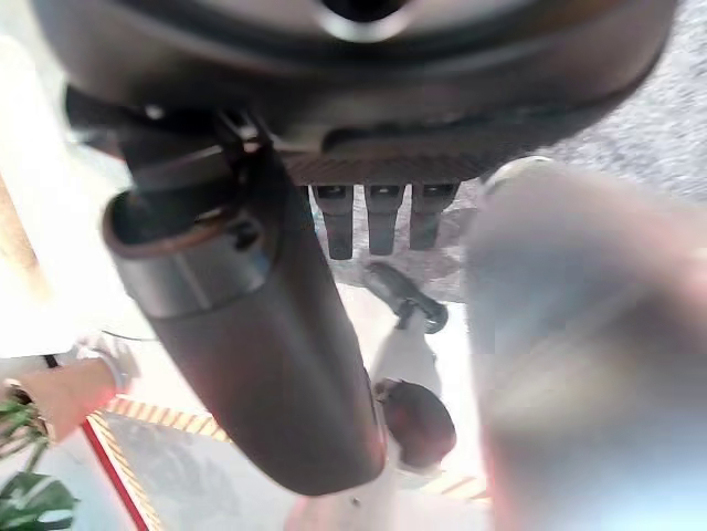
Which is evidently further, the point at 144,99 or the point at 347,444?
the point at 347,444

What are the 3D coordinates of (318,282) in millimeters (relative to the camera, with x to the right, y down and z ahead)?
(-7, 1, 74)

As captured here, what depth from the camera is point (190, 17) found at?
42 mm

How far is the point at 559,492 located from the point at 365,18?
0.115 meters

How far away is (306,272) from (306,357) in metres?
0.019

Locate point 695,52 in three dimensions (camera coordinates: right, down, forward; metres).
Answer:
(0.443, -0.287, 0.414)

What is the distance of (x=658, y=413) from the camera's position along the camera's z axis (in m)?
0.089

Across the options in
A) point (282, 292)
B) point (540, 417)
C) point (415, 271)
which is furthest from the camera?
point (415, 271)

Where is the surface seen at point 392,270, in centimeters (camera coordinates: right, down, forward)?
(8.3, -1.2, 66.9)

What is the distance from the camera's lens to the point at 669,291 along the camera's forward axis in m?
0.115

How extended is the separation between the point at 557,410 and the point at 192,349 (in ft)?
0.339

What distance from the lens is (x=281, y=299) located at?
0.066 meters

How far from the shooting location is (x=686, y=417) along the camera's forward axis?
8.6 cm

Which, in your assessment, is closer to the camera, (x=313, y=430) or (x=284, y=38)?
(x=284, y=38)

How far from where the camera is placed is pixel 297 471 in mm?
89

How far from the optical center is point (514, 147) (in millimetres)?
60

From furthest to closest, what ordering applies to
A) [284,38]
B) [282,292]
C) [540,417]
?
[540,417]
[282,292]
[284,38]

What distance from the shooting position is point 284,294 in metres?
0.066

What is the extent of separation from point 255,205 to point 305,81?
22mm

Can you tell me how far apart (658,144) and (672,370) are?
0.535 m

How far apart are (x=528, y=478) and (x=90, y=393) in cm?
136.6

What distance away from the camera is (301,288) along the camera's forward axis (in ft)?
0.227

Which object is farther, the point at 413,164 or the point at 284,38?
the point at 413,164
